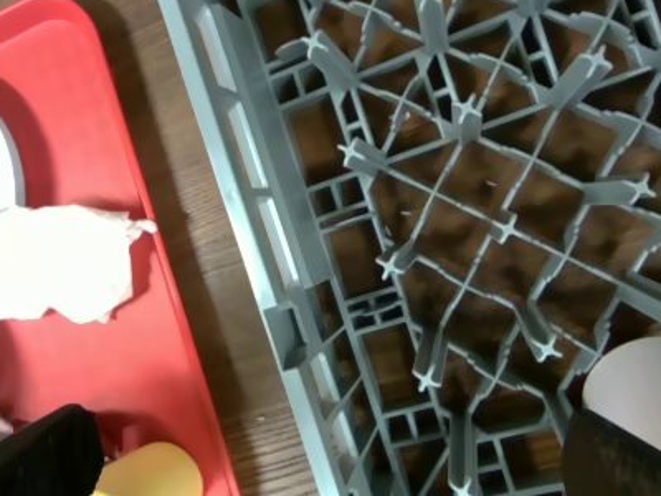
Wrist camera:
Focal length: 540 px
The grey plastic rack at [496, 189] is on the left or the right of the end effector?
Right
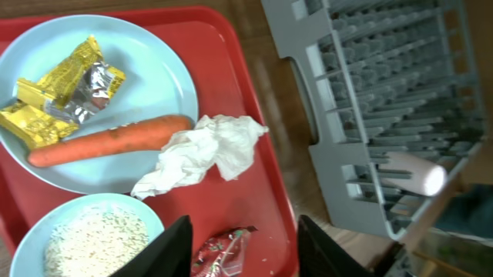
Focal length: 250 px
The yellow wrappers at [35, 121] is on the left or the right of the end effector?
Left
